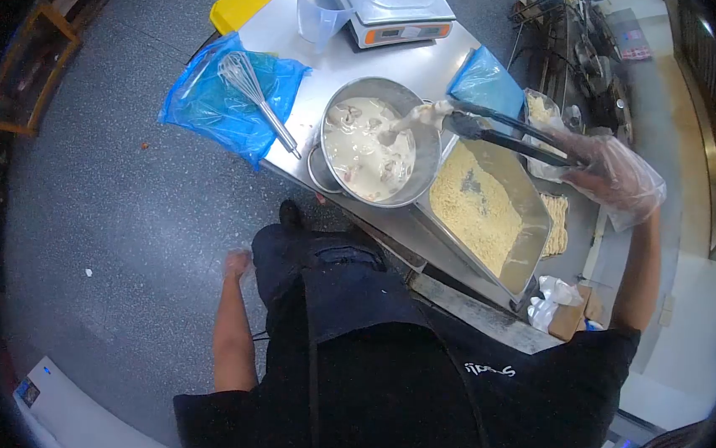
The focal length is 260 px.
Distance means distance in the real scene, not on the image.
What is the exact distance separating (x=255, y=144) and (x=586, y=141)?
0.57 meters

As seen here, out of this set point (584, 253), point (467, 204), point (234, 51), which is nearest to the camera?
point (234, 51)

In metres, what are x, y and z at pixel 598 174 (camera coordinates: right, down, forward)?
(0.254, -0.051, 0.181)

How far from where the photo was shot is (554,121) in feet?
2.42

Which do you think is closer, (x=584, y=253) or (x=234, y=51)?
(x=234, y=51)

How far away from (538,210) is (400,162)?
0.51 metres

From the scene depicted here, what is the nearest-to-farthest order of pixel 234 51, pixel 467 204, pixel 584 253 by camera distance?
pixel 234 51 < pixel 467 204 < pixel 584 253

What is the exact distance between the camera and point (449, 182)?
2.266ft

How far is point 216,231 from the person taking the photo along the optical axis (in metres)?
1.18

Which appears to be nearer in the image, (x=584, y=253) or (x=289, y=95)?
(x=289, y=95)

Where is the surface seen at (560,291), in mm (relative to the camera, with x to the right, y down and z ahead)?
(810, 276, 776)

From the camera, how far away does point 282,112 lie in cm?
52.2

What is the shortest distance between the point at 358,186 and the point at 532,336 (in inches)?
32.11

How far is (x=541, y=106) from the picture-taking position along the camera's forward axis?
73.6cm

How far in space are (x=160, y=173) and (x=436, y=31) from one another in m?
1.32

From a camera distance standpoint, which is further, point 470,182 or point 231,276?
point 470,182

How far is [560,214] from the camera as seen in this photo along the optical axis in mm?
835

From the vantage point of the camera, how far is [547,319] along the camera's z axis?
2.704 ft

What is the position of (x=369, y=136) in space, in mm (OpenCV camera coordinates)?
(25, -189, 538)

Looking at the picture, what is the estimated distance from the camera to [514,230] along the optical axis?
0.78 m

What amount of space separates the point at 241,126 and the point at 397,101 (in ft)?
1.13

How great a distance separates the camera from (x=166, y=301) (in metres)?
1.03

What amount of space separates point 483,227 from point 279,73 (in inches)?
28.21
